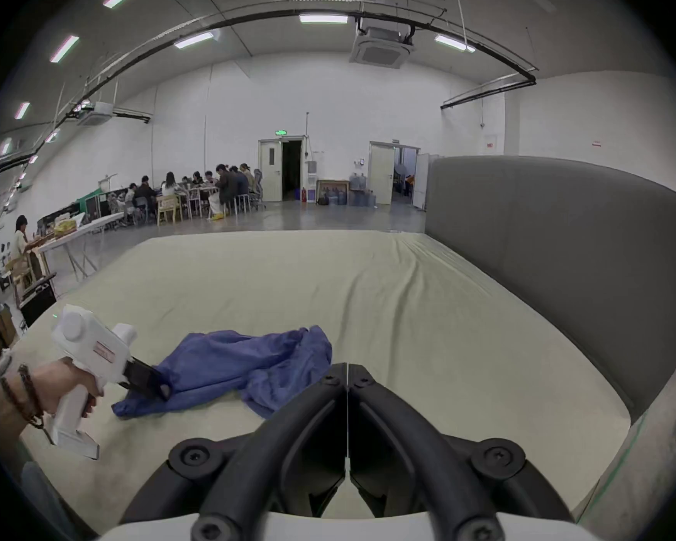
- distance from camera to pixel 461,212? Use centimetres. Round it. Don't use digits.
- Ninety-four centimetres.
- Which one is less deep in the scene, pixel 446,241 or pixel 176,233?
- Pixel 446,241.
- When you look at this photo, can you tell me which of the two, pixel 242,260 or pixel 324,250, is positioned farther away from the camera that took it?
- Pixel 324,250.
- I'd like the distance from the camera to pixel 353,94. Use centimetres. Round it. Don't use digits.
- Five hundred fifty-six centimetres.
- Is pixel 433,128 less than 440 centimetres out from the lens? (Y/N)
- N.
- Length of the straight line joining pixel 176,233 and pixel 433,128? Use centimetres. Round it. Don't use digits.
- Eight hundred one centimetres.
